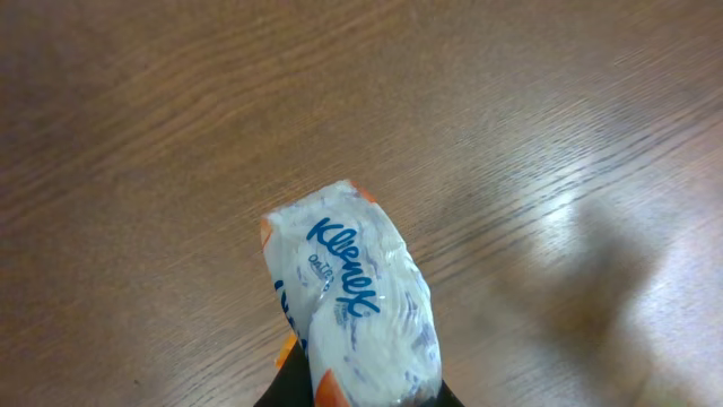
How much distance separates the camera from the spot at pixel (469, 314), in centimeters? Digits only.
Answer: 27.1
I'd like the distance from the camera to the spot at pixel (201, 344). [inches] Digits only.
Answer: 9.5
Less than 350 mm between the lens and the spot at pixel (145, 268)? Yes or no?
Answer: yes
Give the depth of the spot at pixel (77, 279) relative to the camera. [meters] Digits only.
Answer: 0.221
